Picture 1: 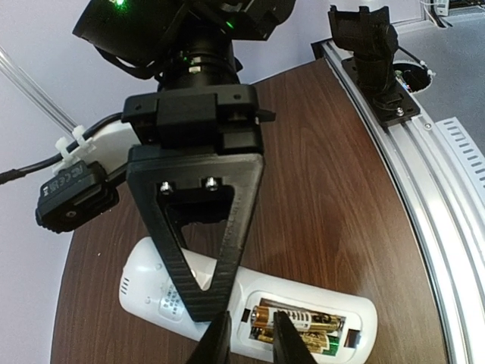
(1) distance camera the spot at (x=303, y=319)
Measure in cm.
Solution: 10.8 cm.
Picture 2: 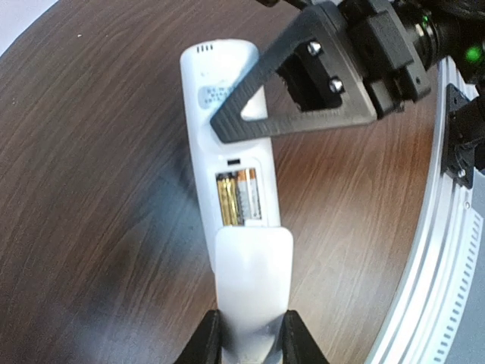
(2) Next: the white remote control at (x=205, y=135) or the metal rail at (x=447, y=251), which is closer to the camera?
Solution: The white remote control.
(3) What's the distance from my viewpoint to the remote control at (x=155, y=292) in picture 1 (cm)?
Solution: 11.2 cm.
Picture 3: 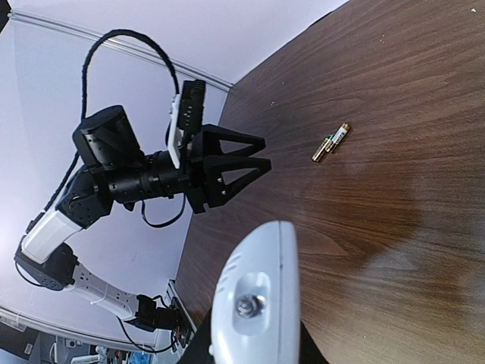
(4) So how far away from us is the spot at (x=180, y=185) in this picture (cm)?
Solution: 29.6 cm.
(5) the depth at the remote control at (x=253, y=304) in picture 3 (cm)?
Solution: 5.7 cm.
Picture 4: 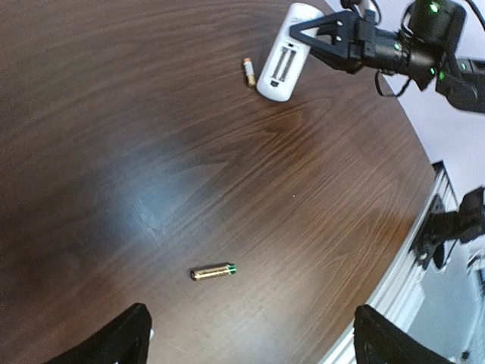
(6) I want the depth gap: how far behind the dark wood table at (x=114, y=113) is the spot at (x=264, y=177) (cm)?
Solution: 6.0 cm.
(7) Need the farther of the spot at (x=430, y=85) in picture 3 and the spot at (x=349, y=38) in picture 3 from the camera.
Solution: The spot at (x=349, y=38) in picture 3.
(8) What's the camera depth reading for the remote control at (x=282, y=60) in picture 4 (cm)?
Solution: 29.4 cm.
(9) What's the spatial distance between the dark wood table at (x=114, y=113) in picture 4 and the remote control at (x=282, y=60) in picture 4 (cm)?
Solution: 21.0 cm.
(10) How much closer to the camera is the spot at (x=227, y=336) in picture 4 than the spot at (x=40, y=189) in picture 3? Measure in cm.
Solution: 40.9 cm.
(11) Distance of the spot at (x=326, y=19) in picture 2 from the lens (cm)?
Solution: 9.9 cm.
